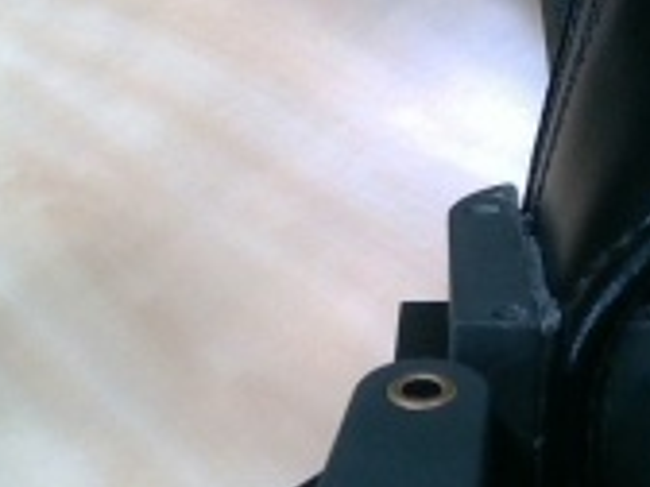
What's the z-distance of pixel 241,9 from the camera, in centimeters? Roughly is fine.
42
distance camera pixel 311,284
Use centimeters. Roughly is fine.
35
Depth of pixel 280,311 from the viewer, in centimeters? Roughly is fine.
36
